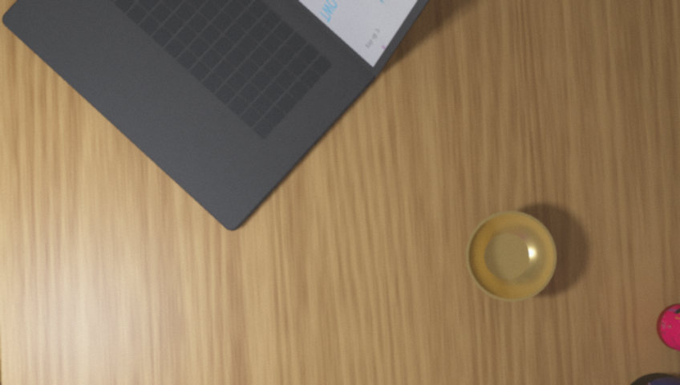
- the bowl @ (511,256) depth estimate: 1.065 meters.
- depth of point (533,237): 1.058 meters.
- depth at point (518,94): 1.081 meters.
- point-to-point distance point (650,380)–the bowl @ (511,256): 0.194 meters.
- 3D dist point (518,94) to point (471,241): 0.175 meters.
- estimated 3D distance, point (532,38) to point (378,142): 0.207 meters.
